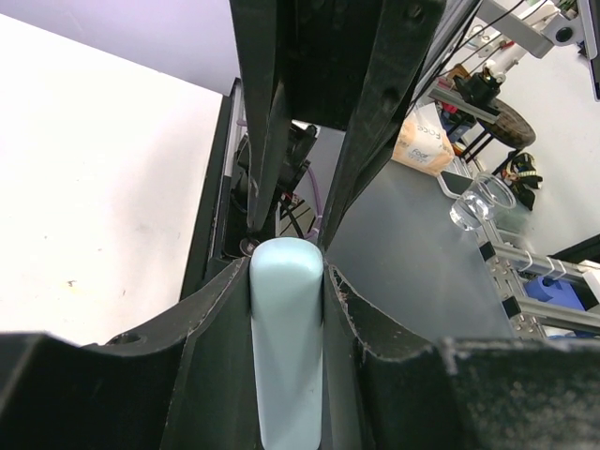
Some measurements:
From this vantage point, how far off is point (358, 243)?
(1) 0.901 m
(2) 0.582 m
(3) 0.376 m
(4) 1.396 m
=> 2
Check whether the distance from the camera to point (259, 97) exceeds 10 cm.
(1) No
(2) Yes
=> 2
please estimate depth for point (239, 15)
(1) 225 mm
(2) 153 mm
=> 2
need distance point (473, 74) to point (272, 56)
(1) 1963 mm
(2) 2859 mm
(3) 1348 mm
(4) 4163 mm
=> 3
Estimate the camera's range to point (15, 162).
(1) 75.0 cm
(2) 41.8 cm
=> 2
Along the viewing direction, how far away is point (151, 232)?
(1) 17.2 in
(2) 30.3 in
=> 1
